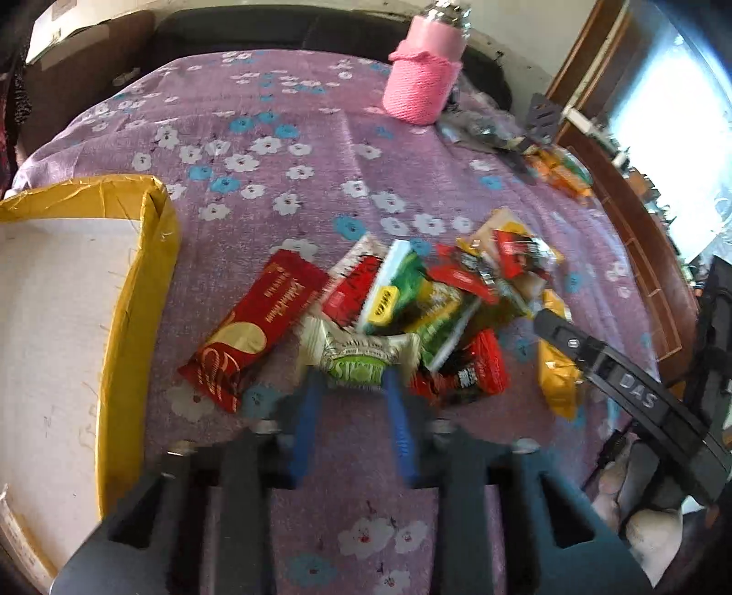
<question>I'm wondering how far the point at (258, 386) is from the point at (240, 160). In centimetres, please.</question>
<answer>17.1 centimetres</answer>
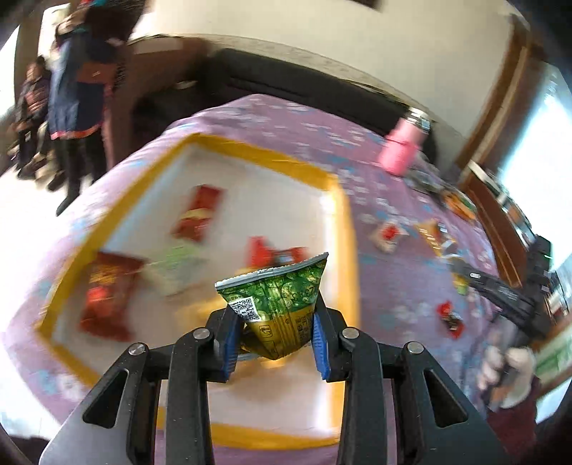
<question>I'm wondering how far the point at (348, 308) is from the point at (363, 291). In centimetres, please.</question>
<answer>7.5 centimetres</answer>
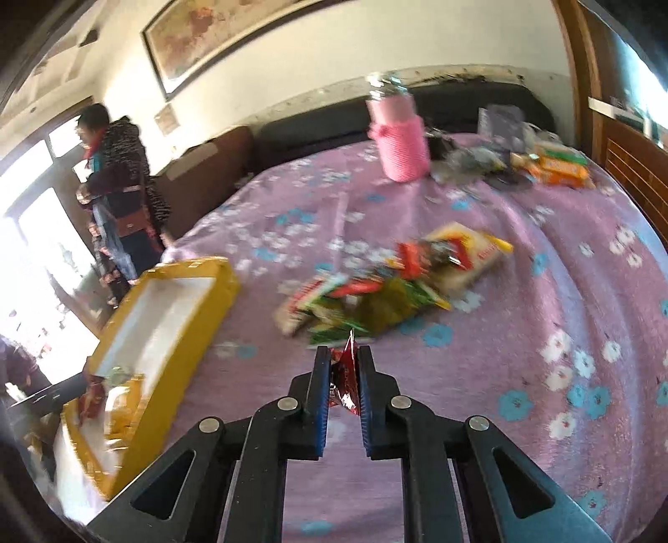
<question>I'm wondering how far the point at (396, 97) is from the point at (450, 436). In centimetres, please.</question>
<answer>40.2 centimetres</answer>
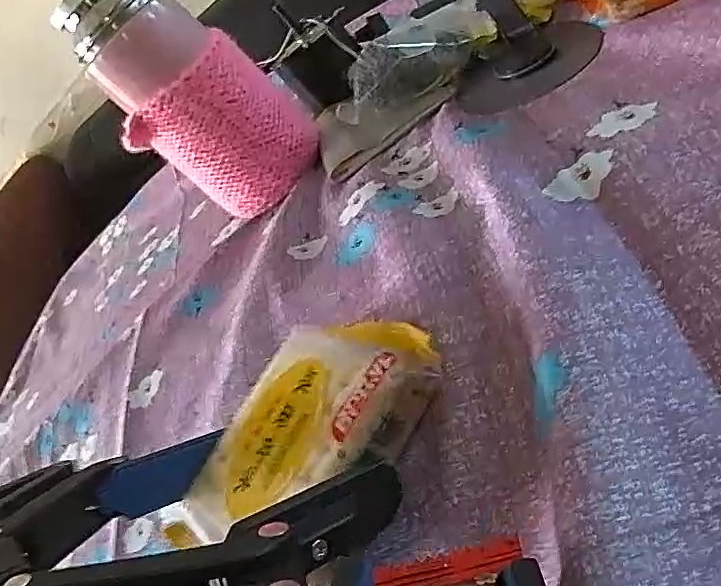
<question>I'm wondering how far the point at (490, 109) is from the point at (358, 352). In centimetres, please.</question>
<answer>15.3 centimetres</answer>
